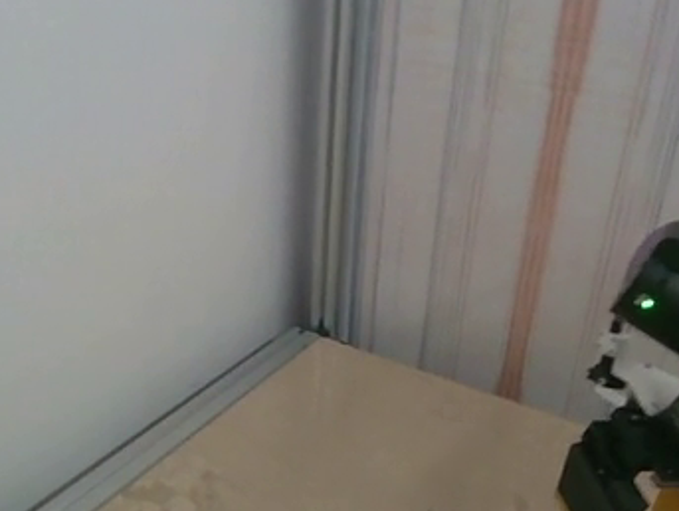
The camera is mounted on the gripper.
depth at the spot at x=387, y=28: 867 millimetres.
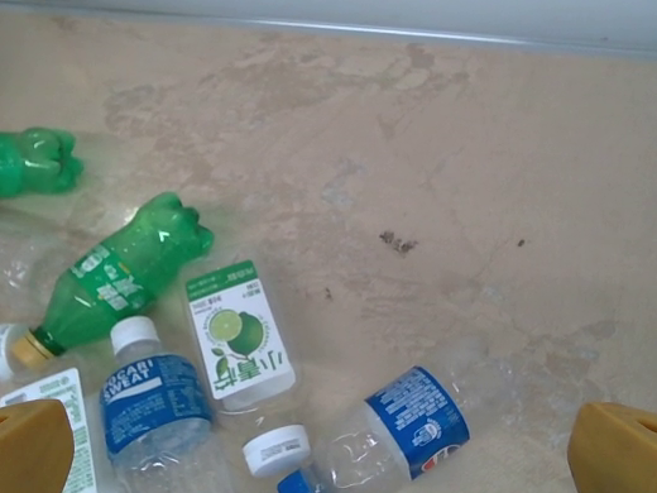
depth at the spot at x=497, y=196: 436 millimetres.
